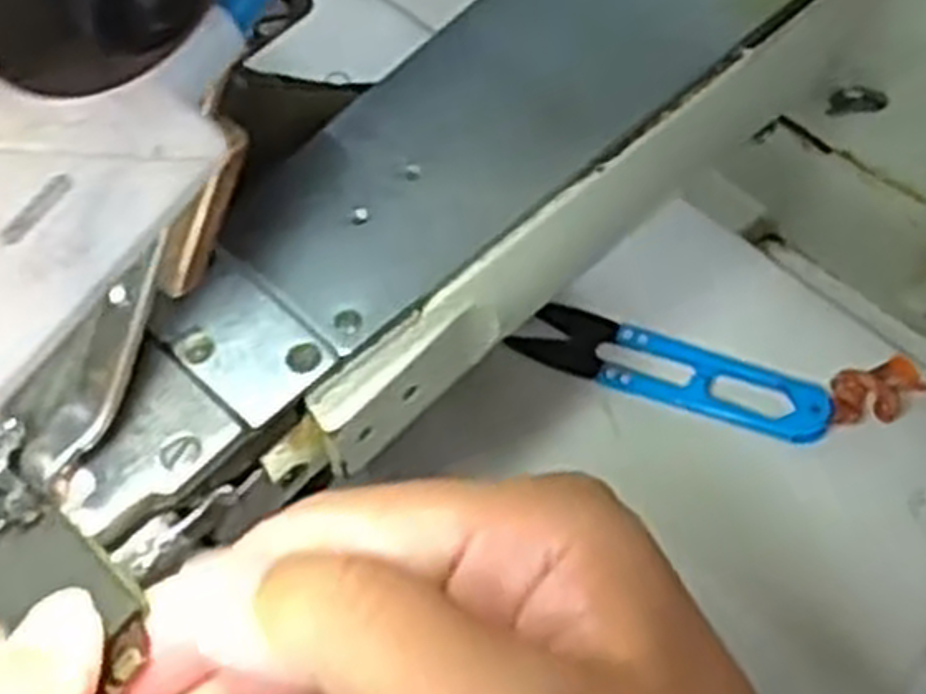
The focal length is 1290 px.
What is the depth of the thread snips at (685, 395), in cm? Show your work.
Edges: (516, 334), (829, 430)
Real size ≈ 10.0 cm
Size in pixels = √((829 - 516)² + (430 - 334)²) = 327 px
Depth = focal length · real size / size in pixels = 1290 · 10.0 / 327 = 39.4 cm
